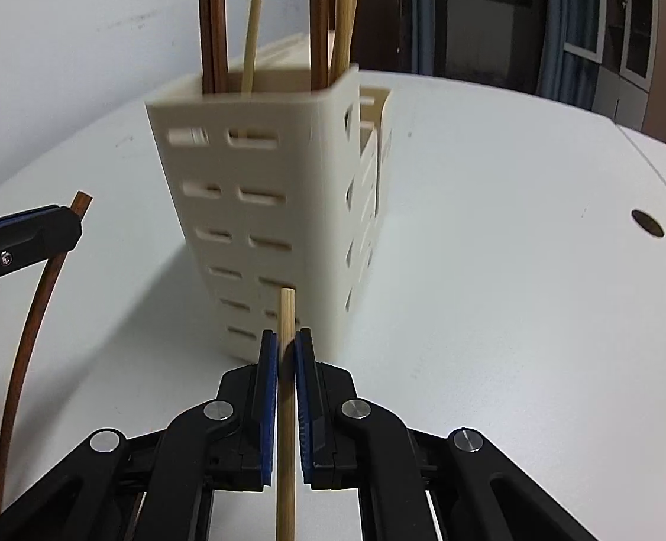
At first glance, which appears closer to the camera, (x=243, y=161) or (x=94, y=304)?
(x=243, y=161)

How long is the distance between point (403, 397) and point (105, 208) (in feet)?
1.298

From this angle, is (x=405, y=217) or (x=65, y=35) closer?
(x=405, y=217)

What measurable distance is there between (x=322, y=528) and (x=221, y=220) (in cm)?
16.2

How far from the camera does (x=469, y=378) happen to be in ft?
0.739

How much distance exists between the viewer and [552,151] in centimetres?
48.4

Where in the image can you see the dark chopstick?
(31,340)

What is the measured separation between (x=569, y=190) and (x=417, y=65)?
9.213 feet

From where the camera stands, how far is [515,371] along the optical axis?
0.226 metres

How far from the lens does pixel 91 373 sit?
220mm

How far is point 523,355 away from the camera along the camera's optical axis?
0.236m

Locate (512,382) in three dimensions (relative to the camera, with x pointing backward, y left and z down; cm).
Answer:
(-22.0, -12.5, 7.7)

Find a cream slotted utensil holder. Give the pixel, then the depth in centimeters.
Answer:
(262, 210), 13.9 centimeters

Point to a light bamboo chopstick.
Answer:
(285, 470)

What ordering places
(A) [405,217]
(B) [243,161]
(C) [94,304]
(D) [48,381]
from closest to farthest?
(B) [243,161] → (D) [48,381] → (C) [94,304] → (A) [405,217]

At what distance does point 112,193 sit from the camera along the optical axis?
1.329 ft

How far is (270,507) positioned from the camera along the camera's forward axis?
6.42 inches

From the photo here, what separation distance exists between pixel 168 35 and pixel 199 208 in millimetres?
1024

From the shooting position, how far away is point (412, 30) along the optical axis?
2.316m

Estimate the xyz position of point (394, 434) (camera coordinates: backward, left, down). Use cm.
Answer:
(-7.3, -1.4, 3.6)
